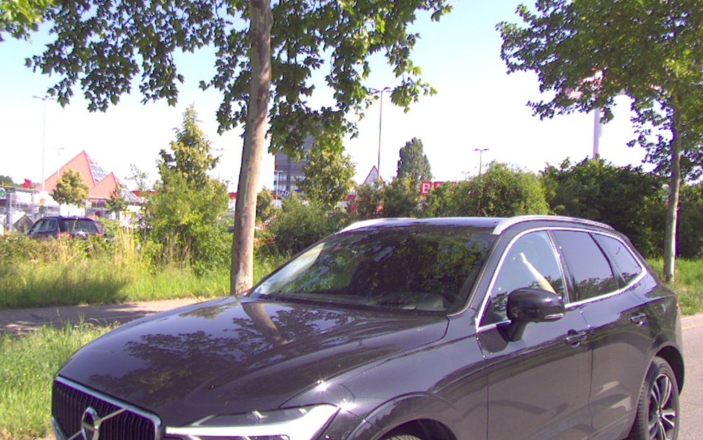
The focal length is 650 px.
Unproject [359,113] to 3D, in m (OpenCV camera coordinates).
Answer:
(0.09, -1.47, 9.50)

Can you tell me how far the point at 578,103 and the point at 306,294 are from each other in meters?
18.1

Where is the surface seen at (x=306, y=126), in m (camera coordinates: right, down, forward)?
(-0.74, -1.42, 10.29)

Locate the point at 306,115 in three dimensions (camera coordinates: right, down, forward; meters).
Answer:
(-0.73, -1.59, 10.23)

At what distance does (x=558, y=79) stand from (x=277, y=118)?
11139mm

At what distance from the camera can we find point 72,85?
28.1 feet

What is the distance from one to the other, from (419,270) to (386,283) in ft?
0.82

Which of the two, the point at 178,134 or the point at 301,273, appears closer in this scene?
the point at 301,273

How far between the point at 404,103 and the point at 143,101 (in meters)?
3.93

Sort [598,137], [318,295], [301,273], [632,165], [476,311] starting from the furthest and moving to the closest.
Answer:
[598,137] → [632,165] → [301,273] → [476,311] → [318,295]

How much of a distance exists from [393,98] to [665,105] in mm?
11377

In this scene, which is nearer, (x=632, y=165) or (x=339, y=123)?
(x=339, y=123)

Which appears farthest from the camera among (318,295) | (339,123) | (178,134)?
(178,134)

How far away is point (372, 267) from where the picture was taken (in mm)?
4916

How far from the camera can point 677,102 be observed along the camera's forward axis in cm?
1865

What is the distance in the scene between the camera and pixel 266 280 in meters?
4.21

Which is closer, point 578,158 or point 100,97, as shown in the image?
point 100,97

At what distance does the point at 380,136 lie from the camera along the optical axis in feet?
169

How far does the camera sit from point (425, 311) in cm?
451

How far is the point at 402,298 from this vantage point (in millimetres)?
4669

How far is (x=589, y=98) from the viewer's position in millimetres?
20259

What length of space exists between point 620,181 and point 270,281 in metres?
30.4

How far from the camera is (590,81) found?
64.7ft
